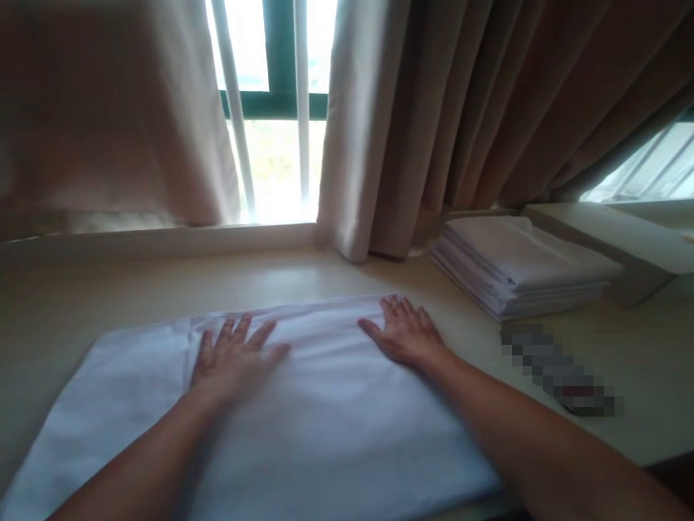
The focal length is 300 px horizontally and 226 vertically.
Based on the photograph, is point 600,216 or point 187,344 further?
point 600,216

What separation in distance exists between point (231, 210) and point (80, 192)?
284mm

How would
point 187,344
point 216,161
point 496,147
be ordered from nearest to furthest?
point 187,344 < point 216,161 < point 496,147

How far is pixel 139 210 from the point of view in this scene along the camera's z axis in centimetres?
62.6

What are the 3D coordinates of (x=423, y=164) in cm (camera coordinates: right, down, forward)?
(14.1, -23.5, 54.2)

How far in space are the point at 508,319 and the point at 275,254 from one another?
537 millimetres

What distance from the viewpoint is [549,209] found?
78.8 cm

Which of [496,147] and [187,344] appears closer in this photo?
[187,344]

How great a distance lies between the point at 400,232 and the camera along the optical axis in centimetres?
64.5

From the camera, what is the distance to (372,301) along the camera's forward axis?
1.941 ft

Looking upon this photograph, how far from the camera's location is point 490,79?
0.504m

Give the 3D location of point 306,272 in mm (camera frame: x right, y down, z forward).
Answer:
(-107, 40, 805)

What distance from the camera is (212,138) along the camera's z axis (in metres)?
0.536

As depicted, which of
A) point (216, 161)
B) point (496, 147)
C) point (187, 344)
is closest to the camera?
point (187, 344)

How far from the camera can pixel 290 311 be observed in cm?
55.3

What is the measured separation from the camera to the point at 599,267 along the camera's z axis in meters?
0.505

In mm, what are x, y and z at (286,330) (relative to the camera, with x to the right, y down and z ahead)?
(-100, 151, 512)

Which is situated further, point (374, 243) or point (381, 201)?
point (374, 243)

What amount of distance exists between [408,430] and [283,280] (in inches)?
20.90

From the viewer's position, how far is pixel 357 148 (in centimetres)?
51.6

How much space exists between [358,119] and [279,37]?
26.3 cm

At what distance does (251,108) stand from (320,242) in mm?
416

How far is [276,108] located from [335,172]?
0.227 meters
